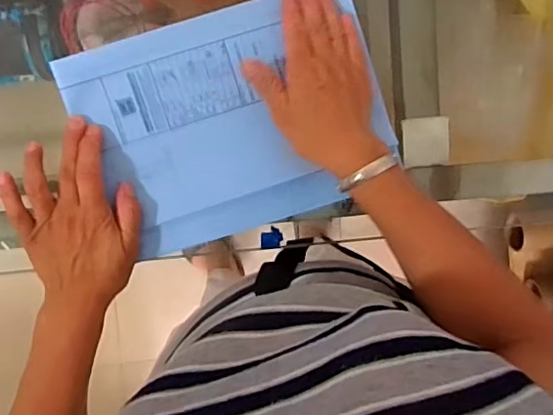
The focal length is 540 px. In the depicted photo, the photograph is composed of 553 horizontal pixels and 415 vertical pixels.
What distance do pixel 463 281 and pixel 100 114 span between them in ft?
1.198

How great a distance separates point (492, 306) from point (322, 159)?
0.187m

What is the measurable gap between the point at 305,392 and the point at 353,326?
61mm

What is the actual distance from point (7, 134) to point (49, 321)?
114.0cm

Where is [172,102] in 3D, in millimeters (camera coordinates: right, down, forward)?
(-102, -104, 530)

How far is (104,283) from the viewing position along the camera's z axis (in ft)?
1.666

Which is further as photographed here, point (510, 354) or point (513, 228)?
point (513, 228)

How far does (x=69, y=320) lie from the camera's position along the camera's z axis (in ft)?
1.625

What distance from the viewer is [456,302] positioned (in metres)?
0.444

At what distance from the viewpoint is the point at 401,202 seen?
47.8 centimetres

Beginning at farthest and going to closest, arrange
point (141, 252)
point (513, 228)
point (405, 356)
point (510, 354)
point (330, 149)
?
1. point (513, 228)
2. point (141, 252)
3. point (330, 149)
4. point (510, 354)
5. point (405, 356)

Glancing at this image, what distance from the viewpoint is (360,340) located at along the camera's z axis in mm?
349

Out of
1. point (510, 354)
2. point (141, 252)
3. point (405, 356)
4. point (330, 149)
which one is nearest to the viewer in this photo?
point (405, 356)

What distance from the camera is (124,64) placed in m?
0.522

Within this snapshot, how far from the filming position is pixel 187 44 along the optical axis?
0.524 metres

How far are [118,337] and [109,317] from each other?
0.183ft

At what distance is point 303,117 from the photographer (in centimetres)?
49.5

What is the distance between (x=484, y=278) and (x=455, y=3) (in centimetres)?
37.0

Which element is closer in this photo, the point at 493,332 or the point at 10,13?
the point at 493,332

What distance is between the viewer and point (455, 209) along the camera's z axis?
157.5cm

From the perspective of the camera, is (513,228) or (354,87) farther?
(513,228)

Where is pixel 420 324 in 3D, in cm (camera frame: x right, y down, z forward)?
(9.4, 7.6, 35.7)

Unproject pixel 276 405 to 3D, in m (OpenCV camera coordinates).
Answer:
(0.000, 0.116, 0.324)
